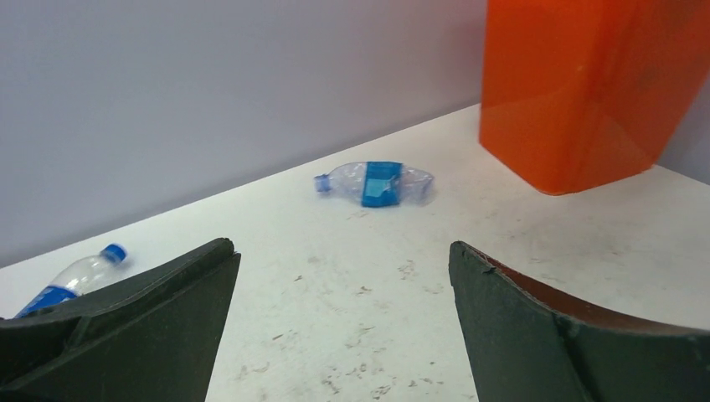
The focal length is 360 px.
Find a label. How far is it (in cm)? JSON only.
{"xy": [380, 192], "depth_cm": 61.3}
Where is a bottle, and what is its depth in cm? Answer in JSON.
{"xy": [92, 272], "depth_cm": 49.9}
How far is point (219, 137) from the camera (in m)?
0.65
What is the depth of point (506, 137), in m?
0.66
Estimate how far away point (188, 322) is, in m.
0.11
